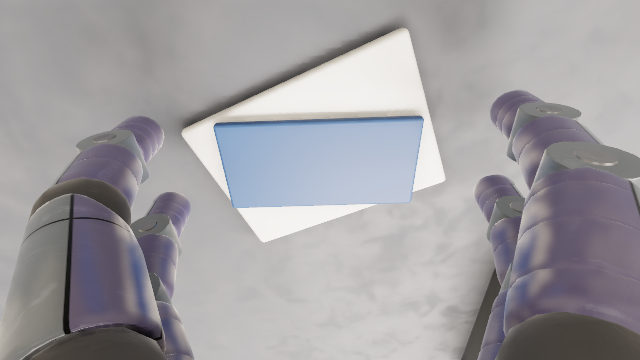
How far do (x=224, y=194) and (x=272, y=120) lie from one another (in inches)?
2.79

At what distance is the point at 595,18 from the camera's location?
151mm

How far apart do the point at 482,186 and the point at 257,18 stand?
0.144 m

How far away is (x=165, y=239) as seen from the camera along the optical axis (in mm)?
133

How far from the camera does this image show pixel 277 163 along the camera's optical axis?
18.0cm

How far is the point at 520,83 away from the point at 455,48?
4.6 centimetres

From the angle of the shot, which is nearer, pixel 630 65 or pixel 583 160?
pixel 583 160

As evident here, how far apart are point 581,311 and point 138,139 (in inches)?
5.70

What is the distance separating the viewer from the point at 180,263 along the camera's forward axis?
24.7 cm

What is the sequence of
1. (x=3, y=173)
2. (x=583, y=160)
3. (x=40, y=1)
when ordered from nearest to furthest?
(x=583, y=160), (x=40, y=1), (x=3, y=173)

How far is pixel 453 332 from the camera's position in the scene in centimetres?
30.3

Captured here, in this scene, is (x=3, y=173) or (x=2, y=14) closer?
(x=2, y=14)

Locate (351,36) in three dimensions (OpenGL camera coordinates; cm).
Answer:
(1.7, 7.5, -15.5)

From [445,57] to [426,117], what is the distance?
33 millimetres

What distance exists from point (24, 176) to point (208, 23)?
0.170m

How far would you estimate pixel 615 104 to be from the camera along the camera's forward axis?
0.576 feet

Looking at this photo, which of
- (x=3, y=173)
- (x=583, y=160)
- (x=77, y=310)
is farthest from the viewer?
(x=3, y=173)

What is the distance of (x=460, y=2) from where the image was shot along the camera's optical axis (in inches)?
5.80

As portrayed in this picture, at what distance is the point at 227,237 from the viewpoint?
232mm

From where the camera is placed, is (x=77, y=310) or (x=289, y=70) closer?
(x=77, y=310)

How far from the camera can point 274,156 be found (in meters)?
0.178

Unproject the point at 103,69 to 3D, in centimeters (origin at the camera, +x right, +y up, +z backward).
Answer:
(-12.0, 6.1, -16.4)

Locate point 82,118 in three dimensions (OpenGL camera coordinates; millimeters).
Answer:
(-143, 37, -179)
